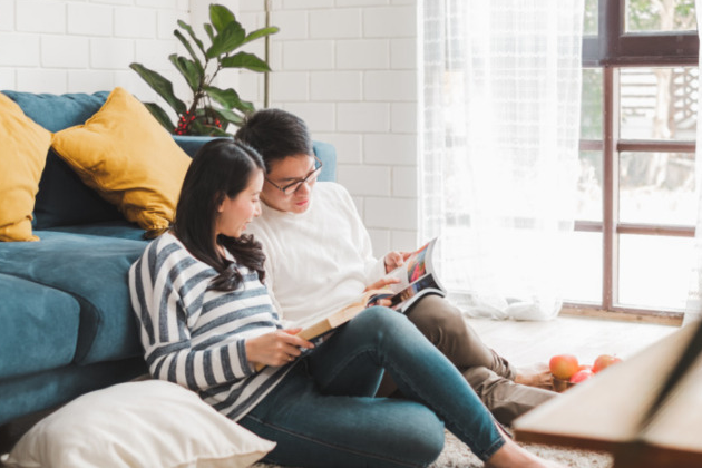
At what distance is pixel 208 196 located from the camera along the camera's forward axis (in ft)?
7.05

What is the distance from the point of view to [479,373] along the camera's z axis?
249cm

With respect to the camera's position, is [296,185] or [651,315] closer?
[296,185]

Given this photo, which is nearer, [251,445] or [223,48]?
[251,445]

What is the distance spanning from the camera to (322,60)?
4.36 meters

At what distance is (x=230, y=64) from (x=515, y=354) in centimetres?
159

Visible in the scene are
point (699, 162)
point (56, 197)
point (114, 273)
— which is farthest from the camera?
point (699, 162)

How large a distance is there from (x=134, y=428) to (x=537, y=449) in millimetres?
963

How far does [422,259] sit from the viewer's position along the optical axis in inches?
93.5

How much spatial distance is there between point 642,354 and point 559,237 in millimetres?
3353

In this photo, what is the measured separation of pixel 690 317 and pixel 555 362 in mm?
1207

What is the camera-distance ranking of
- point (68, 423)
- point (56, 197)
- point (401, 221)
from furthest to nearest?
point (401, 221) > point (56, 197) > point (68, 423)

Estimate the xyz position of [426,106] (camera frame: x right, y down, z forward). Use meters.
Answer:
(0.32, -0.55, 4.13)

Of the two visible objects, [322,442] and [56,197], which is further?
[56,197]

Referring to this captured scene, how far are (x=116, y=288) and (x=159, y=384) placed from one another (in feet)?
1.00

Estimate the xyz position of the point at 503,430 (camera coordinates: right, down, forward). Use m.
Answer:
(0.34, 0.44, 2.17)

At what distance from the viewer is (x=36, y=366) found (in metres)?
2.04

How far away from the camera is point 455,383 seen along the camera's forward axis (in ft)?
6.67

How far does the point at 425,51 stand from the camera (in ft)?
13.4

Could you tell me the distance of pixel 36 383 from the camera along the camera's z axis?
2104 mm

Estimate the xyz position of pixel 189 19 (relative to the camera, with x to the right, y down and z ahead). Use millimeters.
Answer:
(-726, -967, 4354)

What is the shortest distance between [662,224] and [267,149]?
2.20 meters

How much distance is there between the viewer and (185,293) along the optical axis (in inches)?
81.0
